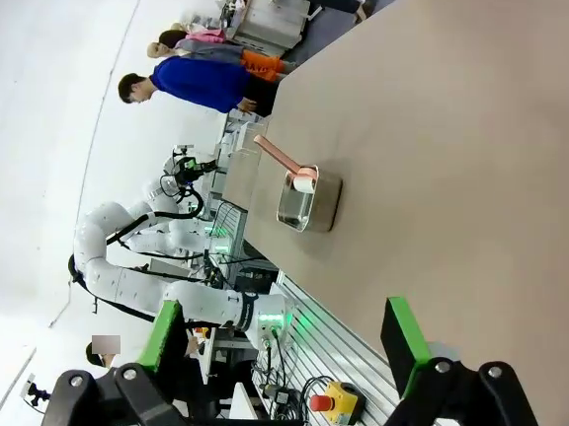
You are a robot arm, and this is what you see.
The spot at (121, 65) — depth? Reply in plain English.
Approximately 163 inches.
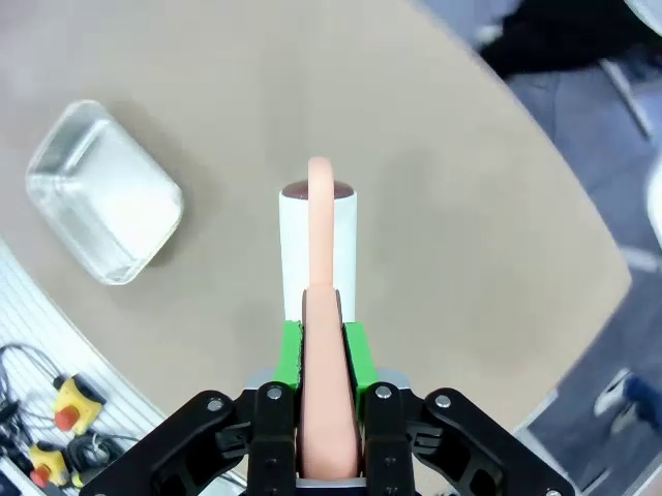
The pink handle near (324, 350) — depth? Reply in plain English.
Approximately 5 inches.
